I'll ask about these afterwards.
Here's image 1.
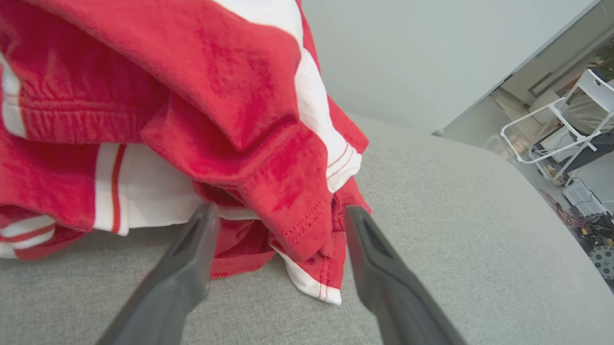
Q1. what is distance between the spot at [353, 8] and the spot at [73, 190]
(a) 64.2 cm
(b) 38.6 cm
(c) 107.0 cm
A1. a

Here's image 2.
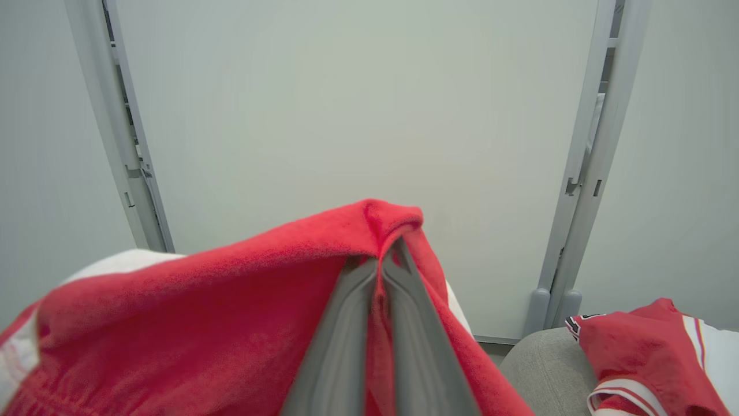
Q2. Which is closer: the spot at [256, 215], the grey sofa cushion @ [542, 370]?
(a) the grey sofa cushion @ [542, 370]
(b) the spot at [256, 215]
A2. a

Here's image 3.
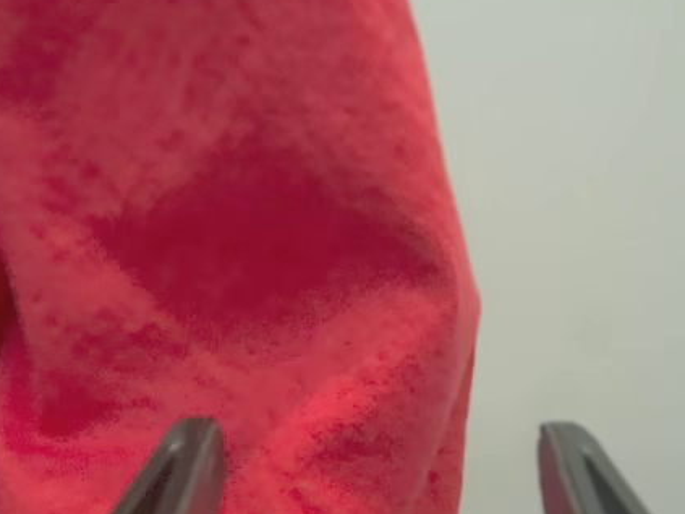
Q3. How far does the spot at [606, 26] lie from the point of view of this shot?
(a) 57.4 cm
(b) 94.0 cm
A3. a

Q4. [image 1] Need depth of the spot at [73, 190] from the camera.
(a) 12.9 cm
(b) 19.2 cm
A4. a

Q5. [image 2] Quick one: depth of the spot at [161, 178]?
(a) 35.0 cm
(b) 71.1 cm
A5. b

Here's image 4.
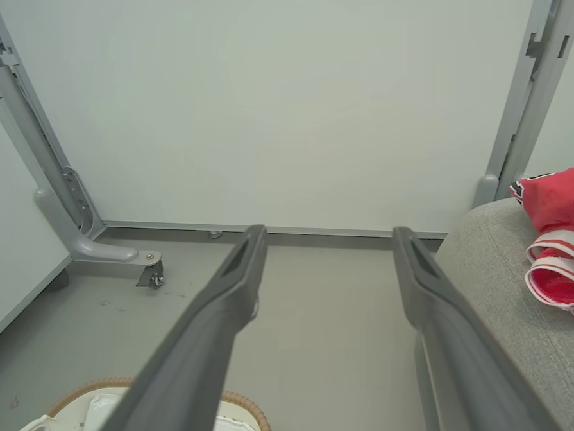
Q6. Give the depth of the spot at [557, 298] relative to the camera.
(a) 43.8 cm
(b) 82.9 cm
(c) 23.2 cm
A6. c

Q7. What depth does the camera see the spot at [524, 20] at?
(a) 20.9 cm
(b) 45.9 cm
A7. b

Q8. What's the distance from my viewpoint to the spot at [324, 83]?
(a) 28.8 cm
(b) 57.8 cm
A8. b

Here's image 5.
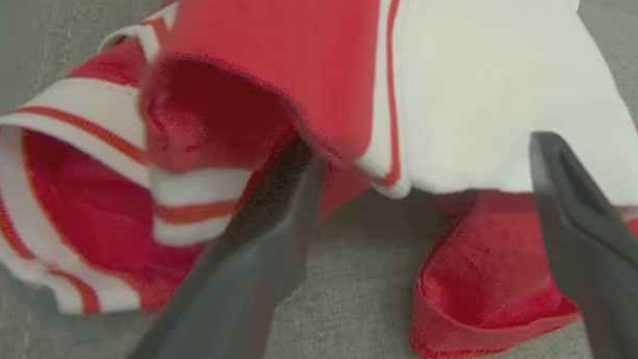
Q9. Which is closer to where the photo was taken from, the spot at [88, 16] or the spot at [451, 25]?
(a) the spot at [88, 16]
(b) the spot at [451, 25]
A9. b

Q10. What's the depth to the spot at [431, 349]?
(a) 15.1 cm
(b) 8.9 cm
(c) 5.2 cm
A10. a

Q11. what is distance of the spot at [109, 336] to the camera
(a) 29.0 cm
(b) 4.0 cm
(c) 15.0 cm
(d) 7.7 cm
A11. c

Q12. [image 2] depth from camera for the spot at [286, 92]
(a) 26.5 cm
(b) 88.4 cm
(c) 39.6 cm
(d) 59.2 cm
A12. d

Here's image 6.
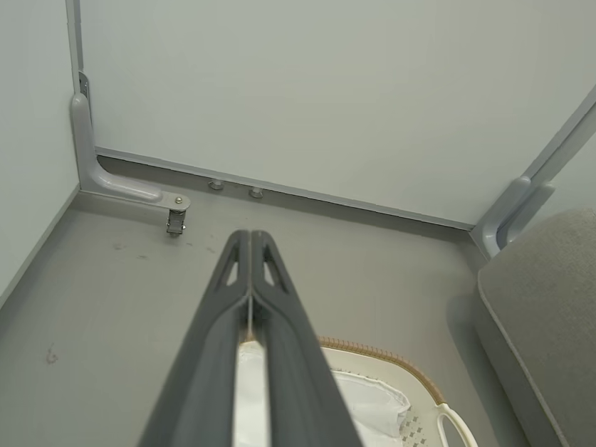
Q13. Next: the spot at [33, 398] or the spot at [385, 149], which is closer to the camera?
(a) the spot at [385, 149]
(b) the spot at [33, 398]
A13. b

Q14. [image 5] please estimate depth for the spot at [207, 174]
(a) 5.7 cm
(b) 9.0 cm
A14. b

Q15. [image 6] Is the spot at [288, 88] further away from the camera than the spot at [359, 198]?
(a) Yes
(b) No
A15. b

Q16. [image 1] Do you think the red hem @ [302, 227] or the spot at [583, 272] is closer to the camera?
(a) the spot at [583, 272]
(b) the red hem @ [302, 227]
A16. b

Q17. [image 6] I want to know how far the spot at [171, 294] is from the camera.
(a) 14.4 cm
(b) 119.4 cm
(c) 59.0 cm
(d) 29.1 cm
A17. c

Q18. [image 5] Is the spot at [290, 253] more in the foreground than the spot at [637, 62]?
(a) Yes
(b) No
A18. a

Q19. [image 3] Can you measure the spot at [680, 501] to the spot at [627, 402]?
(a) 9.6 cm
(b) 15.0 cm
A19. a

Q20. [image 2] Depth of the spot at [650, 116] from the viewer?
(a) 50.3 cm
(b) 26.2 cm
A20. a

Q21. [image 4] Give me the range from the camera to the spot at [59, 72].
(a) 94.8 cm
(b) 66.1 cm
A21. b

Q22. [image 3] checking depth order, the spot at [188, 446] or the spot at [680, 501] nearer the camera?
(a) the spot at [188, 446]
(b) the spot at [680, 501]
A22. a

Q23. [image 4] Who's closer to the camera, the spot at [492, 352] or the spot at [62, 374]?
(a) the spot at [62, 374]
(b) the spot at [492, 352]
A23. b

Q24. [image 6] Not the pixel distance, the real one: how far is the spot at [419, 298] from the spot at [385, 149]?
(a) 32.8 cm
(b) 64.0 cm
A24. a

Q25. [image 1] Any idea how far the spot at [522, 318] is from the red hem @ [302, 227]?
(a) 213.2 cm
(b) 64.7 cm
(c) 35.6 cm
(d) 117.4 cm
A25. c

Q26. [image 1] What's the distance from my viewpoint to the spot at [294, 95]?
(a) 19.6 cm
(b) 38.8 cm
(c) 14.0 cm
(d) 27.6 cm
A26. c

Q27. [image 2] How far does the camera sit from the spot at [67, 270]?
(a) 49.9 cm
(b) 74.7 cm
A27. a

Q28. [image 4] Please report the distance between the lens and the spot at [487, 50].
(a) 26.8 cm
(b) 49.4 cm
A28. b

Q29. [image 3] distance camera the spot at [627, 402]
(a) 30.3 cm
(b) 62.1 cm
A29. b

